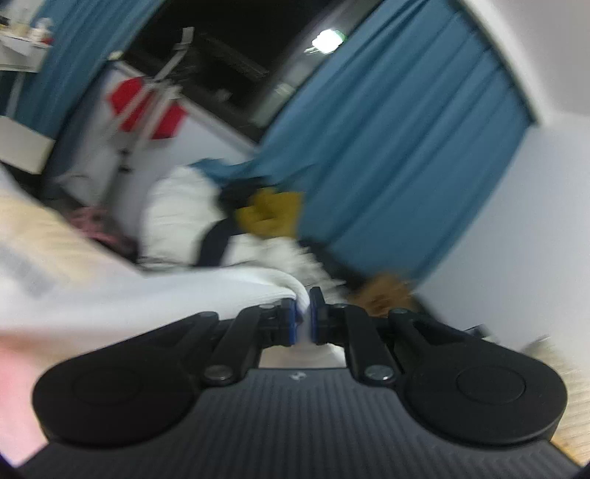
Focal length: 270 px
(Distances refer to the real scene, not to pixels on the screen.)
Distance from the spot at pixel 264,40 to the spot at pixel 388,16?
approx. 0.73 m
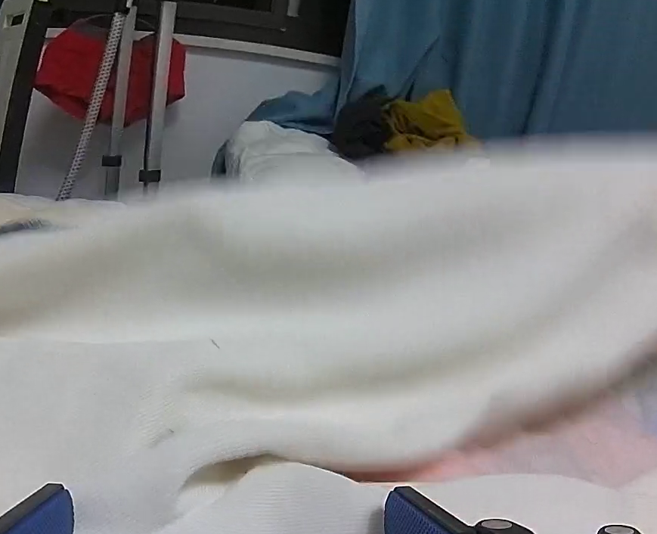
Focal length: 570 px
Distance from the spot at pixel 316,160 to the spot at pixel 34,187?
approx. 0.88 m
